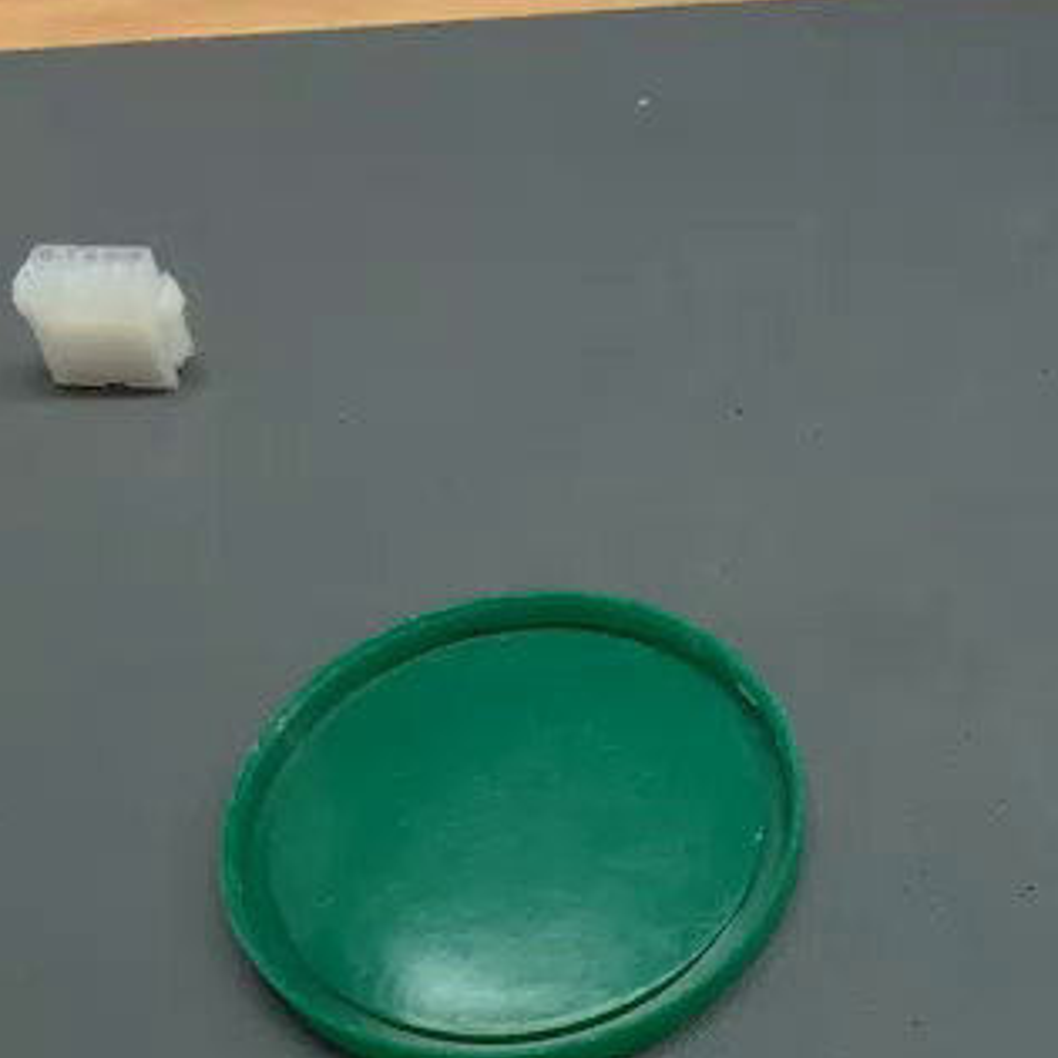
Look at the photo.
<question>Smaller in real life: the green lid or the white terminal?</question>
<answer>the white terminal</answer>
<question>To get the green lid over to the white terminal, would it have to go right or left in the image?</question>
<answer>left</answer>
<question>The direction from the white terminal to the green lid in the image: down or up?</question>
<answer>down</answer>
